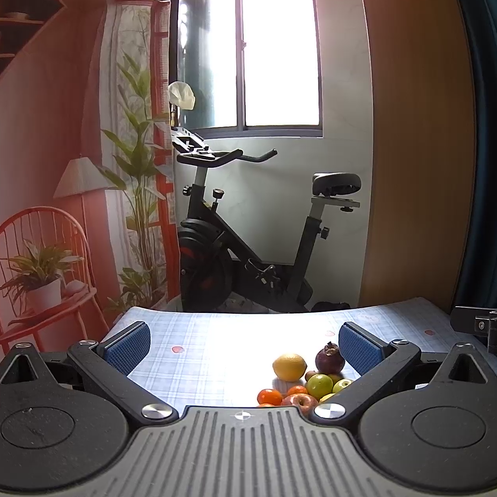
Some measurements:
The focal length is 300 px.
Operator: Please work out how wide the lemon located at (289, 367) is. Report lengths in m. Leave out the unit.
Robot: 0.057
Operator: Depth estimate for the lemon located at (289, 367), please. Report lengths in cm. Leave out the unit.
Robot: 49.7
